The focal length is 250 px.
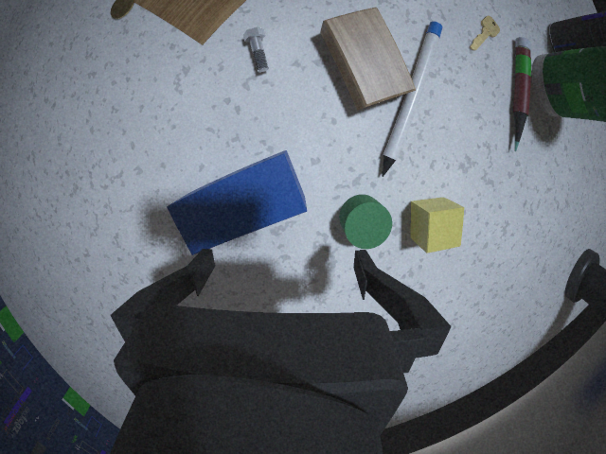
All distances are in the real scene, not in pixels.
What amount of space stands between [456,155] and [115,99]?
0.902 ft

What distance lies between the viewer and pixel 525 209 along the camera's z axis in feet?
0.62

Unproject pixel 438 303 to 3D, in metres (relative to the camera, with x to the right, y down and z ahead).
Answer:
(0.135, 0.076, 0.220)

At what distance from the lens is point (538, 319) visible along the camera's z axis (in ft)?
0.83

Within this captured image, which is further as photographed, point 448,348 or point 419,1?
point 448,348

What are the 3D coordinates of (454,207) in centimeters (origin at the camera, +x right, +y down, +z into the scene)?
(10.7, -1.4, 15.6)

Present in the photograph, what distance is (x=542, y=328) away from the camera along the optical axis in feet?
0.86

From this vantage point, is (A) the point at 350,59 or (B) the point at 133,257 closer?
(A) the point at 350,59

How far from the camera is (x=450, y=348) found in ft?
0.81

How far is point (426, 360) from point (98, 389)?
1.762 ft

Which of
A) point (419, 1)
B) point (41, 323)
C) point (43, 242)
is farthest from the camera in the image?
point (41, 323)

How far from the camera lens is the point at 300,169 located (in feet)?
0.57

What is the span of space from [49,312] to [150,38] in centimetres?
37.9

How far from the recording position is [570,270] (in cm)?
22.5

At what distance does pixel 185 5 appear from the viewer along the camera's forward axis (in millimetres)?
123

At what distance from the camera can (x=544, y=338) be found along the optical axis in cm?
27.6

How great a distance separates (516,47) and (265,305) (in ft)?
1.09

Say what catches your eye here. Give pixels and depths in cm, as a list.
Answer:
- coin (121, 8): 11.3 cm
- block (239, 203): 14.1 cm
- cube (436, 224): 15.7 cm
- bolt (257, 46): 13.3 cm
- cylinder (365, 221): 16.3 cm
- pen (412, 96): 14.6 cm
